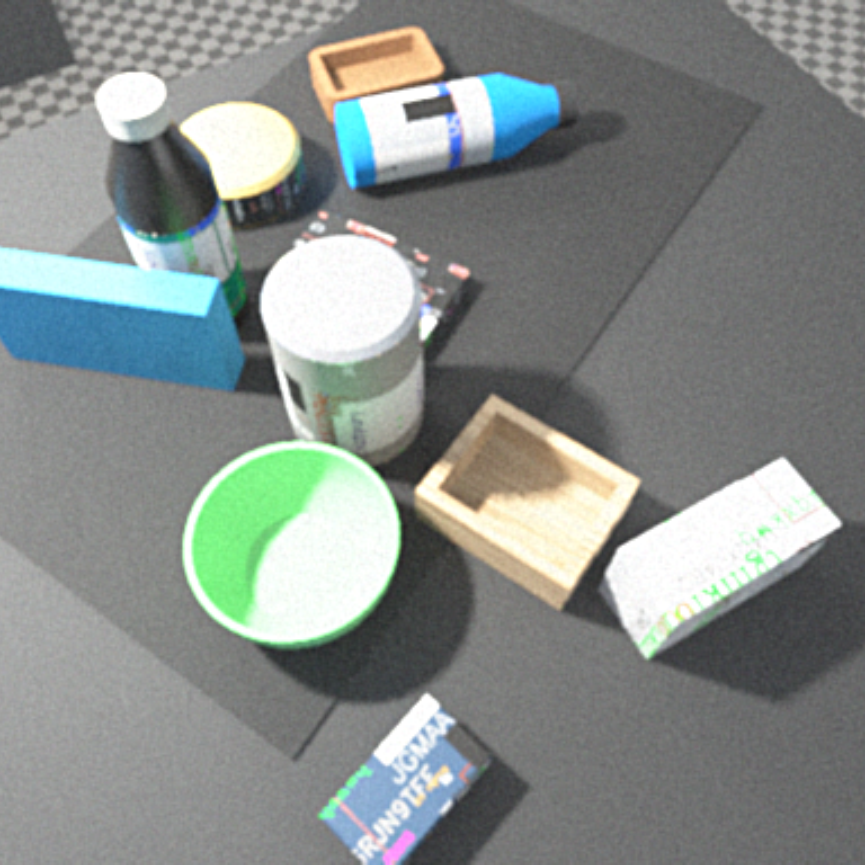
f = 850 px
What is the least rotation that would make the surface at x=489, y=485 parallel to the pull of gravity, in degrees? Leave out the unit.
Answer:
90
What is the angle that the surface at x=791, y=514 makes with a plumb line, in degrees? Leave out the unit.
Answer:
90
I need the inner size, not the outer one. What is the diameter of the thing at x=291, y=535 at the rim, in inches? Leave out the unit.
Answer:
4
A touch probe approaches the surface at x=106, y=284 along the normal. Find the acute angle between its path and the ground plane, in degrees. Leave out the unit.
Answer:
90
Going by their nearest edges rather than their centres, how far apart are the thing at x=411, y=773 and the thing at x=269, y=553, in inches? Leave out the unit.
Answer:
2
